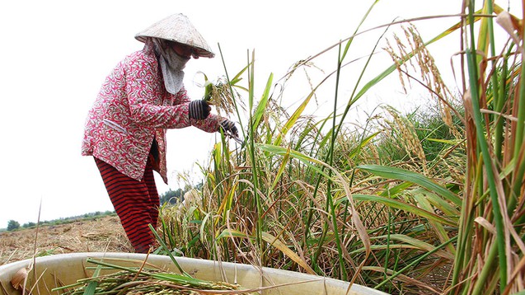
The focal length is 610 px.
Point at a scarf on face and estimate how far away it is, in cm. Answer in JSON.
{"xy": [170, 66], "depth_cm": 345.2}
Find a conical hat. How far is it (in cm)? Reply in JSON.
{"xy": [177, 34], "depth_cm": 328.2}
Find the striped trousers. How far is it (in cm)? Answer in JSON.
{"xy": [133, 203], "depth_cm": 347.4}
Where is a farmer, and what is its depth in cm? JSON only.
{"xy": [146, 121], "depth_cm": 325.1}
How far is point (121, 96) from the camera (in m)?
3.396
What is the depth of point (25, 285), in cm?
206.6
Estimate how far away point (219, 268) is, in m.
2.209
